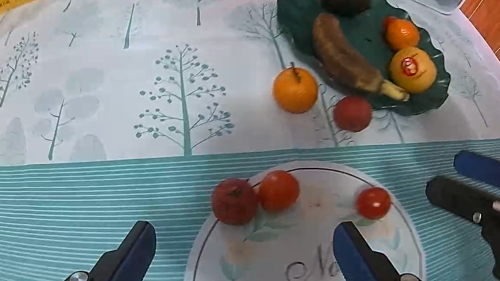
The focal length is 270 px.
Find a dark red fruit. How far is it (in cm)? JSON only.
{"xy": [234, 200], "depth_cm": 17.1}
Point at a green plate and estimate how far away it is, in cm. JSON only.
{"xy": [297, 0], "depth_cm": 29.4}
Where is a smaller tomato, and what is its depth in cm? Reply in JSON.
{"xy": [373, 203], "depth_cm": 18.4}
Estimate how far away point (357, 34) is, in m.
0.294
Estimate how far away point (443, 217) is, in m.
0.206
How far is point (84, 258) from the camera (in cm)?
16.5
